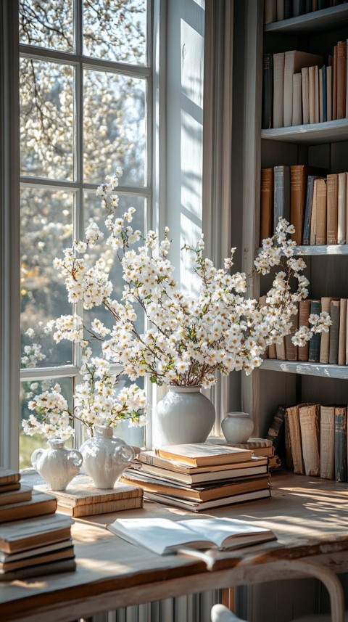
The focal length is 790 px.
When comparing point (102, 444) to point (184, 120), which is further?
point (184, 120)

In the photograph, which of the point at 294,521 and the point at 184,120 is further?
the point at 184,120

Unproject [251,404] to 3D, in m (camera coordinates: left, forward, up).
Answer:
(-0.28, 2.84, -0.34)

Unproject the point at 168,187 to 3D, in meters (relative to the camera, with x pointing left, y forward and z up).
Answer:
(0.02, 2.96, 0.46)

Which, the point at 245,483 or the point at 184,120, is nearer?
the point at 245,483

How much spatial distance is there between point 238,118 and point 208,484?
139 centimetres

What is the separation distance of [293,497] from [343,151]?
1.29 meters

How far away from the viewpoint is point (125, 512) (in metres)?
2.23

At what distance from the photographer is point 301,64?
2797mm

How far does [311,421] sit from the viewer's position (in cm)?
276

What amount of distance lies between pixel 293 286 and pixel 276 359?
30cm

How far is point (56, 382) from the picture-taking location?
2709 millimetres

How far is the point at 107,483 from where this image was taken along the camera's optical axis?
2273 mm

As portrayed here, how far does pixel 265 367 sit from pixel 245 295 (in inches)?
10.8

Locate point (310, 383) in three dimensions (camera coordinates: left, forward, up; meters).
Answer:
(-0.52, 3.01, -0.28)

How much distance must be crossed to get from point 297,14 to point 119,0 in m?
0.64

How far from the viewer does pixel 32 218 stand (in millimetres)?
2635

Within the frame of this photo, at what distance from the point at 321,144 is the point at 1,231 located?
4.25ft

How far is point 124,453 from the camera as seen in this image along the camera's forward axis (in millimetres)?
2260

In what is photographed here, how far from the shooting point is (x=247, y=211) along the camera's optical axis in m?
2.84

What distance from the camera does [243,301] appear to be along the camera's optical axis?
264cm
